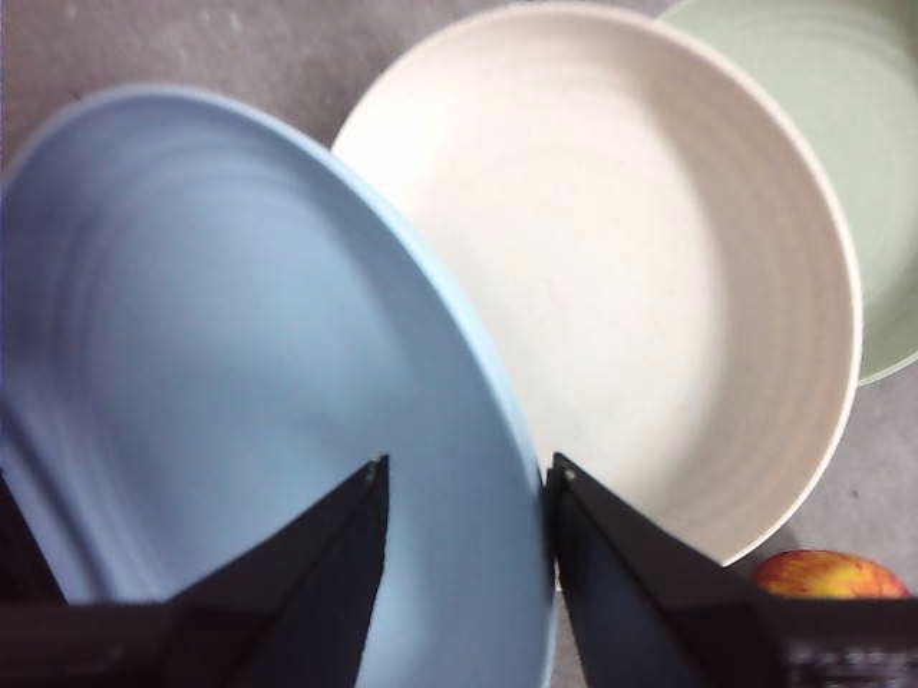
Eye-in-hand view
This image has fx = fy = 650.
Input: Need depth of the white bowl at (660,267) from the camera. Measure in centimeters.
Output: approximately 21.7 centimeters
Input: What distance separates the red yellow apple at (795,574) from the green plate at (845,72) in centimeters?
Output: approximately 23.6 centimeters
